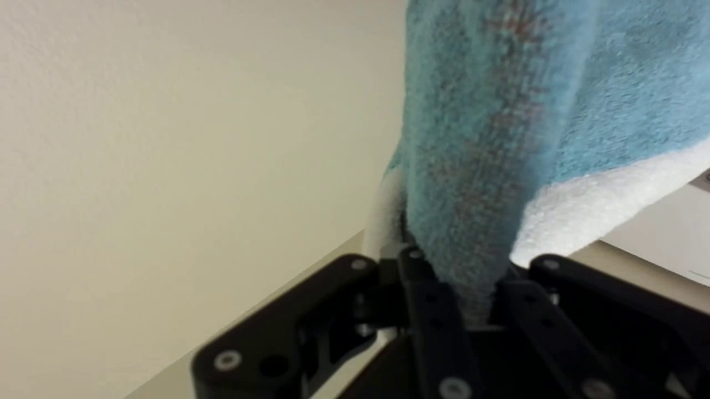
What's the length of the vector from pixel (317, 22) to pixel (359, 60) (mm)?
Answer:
124 mm
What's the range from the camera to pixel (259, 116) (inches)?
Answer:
24.9 in
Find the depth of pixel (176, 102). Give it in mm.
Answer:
527 mm
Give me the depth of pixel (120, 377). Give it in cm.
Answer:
64.7 cm
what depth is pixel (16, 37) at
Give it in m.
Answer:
0.390 m
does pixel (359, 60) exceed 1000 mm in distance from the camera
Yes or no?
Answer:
no
